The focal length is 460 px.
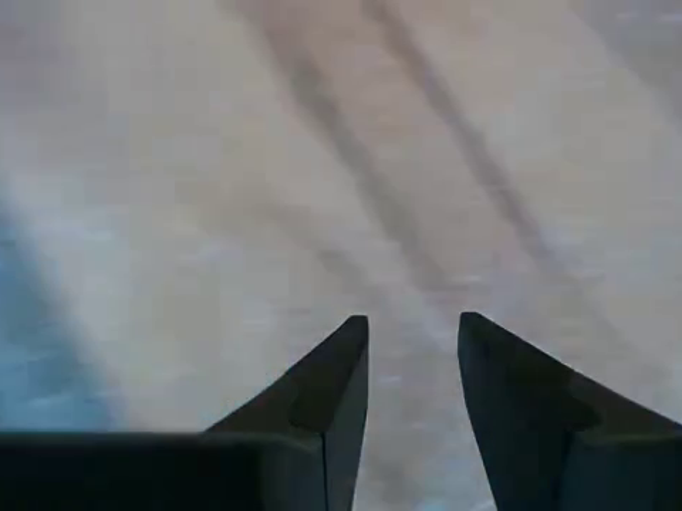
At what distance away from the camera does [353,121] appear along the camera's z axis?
0.136m

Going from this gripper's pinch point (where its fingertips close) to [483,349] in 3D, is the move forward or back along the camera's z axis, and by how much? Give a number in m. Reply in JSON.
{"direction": "back", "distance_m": 0.024}

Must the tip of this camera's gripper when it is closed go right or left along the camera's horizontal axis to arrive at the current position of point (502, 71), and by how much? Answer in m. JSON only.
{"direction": "right", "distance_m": 0.027}

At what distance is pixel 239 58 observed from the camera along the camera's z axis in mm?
143

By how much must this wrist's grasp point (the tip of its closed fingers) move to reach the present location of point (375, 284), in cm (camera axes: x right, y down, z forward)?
(-1.0, -1.1, 2.1)

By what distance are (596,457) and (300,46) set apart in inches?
5.20

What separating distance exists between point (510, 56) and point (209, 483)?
0.446 ft

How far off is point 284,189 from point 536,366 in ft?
0.288

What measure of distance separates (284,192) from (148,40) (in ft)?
0.215

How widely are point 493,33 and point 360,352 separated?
0.106 meters

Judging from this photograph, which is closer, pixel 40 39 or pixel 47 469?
pixel 47 469

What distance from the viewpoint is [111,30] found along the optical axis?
14.8 centimetres

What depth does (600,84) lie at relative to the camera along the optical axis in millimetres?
126

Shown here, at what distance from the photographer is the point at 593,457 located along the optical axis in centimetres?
5.1

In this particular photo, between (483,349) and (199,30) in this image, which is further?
(199,30)

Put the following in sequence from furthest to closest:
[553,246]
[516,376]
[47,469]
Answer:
[553,246] → [516,376] → [47,469]

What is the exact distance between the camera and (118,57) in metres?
0.147

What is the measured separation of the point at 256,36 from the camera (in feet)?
0.469

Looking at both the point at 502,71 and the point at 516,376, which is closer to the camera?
the point at 516,376

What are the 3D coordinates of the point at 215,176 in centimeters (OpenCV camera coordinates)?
(-3.7, -2.3, 13.9)

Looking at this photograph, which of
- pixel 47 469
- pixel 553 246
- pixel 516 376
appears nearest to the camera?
pixel 47 469

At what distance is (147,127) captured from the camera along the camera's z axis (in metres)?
0.144

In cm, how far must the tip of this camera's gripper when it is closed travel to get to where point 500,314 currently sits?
2.9

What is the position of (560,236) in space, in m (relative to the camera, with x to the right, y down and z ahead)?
(0.061, -0.005, 0.123)

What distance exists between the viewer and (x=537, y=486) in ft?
0.212

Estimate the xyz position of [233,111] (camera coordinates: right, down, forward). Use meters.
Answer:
(-0.032, -0.043, 0.141)
